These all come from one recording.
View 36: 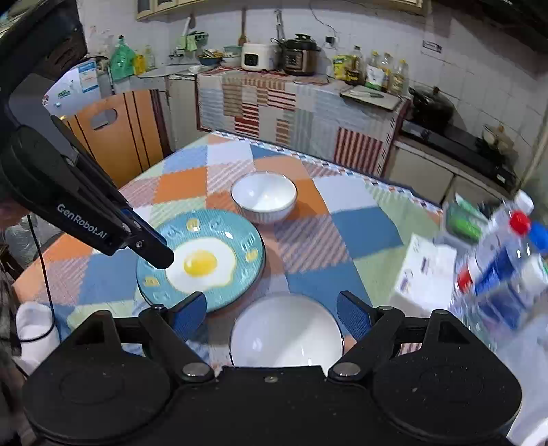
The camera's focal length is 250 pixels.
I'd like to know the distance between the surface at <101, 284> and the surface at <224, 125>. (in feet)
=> 5.0 feet
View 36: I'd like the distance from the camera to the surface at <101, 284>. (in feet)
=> 1.2 feet
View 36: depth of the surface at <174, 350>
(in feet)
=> 0.2 feet
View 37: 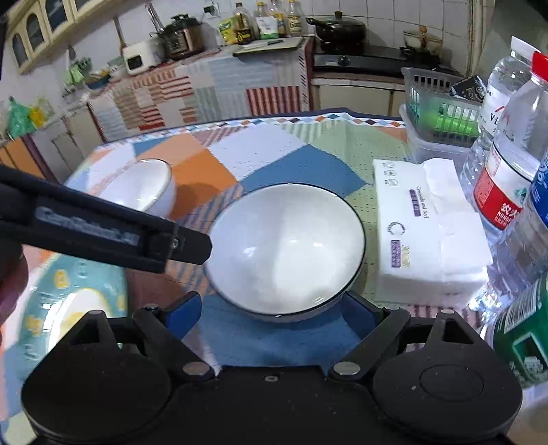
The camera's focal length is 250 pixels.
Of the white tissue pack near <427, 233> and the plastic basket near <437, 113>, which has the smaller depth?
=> the white tissue pack
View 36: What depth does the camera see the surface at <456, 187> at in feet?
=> 3.4 feet
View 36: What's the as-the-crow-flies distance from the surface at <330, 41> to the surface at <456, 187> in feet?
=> 3.8 feet
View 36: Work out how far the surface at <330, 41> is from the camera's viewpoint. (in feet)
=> 4.0 feet
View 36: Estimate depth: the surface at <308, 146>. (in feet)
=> 4.6 feet
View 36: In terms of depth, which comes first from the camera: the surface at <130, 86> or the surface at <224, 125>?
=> the surface at <224, 125>
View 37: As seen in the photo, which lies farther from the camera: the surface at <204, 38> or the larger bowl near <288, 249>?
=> the surface at <204, 38>
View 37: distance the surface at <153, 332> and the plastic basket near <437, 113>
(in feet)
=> 1.0 feet
